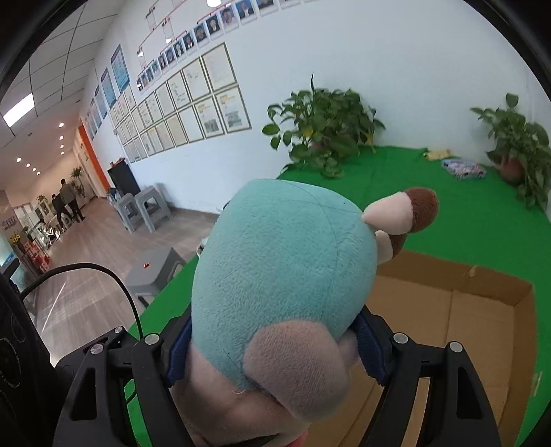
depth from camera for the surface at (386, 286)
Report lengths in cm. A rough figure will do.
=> about 42 centimetres
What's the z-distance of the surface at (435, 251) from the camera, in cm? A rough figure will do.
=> about 44 centimetres
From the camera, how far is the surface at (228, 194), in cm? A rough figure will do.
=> about 204 centimetres
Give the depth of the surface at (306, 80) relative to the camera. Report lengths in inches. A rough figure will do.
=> about 37 inches
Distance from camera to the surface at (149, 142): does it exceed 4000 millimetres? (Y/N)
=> N
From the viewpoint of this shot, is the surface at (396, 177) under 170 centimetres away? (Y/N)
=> Y
